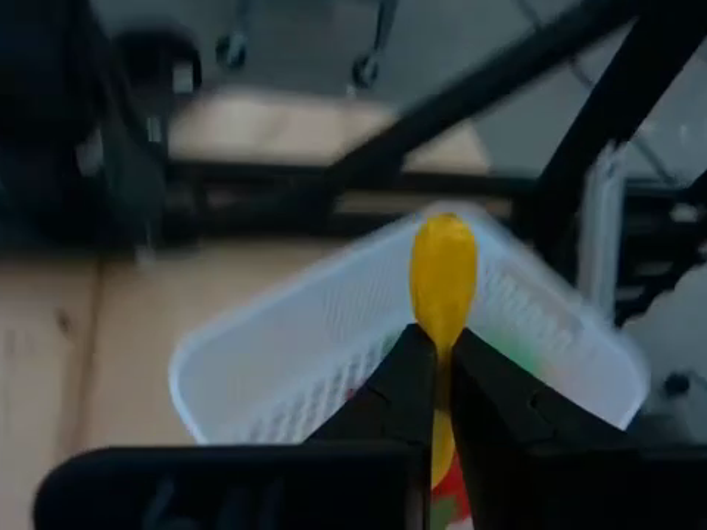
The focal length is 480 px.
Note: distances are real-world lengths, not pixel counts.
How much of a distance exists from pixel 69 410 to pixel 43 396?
15 millimetres

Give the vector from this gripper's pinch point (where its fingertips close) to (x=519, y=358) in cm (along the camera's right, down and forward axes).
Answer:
(7.6, 3.4, 15.9)

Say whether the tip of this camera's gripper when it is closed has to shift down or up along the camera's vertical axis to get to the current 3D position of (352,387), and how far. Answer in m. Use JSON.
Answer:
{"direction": "down", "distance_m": 0.053}

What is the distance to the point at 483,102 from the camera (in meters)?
0.267

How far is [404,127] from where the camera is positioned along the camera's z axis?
28.7cm

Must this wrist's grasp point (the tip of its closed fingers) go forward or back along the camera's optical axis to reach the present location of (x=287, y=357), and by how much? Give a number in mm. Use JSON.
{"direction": "forward", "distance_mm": 155}

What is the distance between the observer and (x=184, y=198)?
1.099 feet

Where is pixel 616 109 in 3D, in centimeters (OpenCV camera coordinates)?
(18.1, -10.7, 31.2)

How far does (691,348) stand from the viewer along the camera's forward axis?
1424 mm

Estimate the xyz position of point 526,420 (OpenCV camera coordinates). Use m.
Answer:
(0.023, 0.021, 0.062)

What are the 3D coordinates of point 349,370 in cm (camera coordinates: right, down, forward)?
(-0.2, 6.4, 29.2)

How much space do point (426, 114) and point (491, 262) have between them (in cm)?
9.6

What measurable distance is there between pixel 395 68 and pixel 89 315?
6.761ft

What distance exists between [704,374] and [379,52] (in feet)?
5.973

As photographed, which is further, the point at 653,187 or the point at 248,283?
the point at 653,187

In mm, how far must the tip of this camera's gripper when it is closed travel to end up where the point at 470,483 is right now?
32

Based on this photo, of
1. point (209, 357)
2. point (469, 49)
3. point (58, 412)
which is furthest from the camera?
point (469, 49)

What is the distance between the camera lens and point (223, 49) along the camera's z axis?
1948 millimetres

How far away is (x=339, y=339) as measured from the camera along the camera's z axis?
0.290 metres

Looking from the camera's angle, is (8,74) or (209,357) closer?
(209,357)

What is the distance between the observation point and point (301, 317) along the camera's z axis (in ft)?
0.791

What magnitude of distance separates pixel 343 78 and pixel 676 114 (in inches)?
77.04

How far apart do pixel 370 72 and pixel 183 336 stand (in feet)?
6.427

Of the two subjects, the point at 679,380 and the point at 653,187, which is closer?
the point at 653,187

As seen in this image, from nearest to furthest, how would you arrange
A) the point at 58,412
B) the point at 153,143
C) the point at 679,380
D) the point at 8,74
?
the point at 8,74
the point at 58,412
the point at 153,143
the point at 679,380

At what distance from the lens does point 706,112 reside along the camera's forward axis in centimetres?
267.0

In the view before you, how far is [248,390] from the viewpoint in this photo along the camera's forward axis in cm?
25.6
